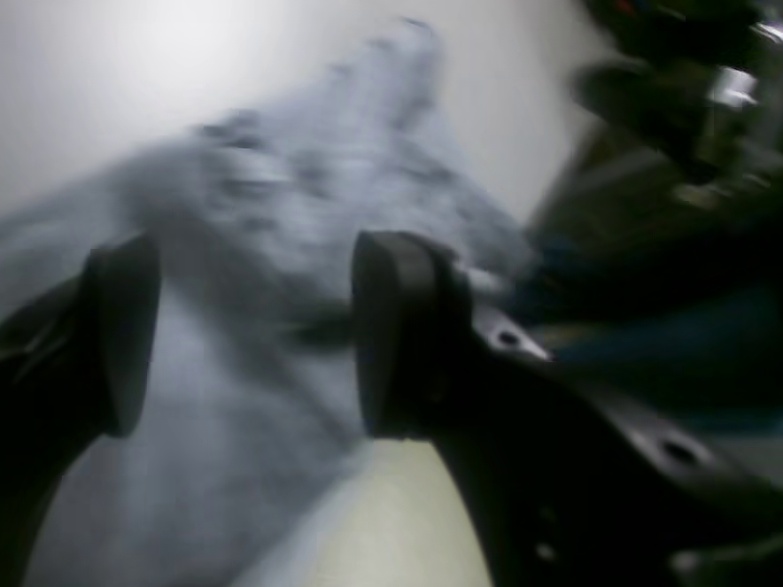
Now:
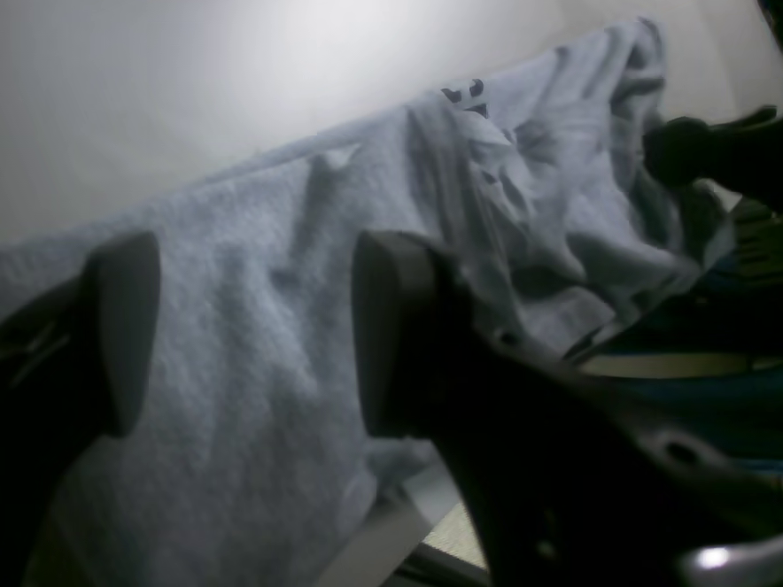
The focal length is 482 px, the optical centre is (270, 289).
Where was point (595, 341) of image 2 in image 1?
hidden
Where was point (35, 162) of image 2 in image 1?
out of view
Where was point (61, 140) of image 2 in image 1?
out of view
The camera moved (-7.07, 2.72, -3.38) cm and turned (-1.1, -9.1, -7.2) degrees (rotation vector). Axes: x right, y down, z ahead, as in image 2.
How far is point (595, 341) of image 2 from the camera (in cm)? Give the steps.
Match in image 1: hidden, so can't triangulate
Depth by eye: about 27.4 cm
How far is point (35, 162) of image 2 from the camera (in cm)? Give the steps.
Match in image 1: out of view, so can't triangulate
Depth by eye: about 17.5 cm
